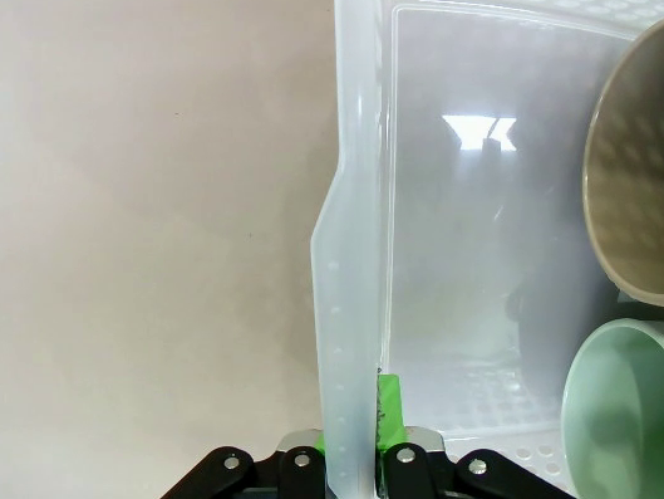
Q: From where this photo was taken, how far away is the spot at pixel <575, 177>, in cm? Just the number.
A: 17.2
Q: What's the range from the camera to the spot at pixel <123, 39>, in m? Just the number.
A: 0.155
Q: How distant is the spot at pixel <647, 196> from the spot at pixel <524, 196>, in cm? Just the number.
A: 5.4
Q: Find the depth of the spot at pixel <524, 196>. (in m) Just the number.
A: 0.175
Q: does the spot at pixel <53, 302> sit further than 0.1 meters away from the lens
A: Yes.
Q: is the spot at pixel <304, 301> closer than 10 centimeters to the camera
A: No.
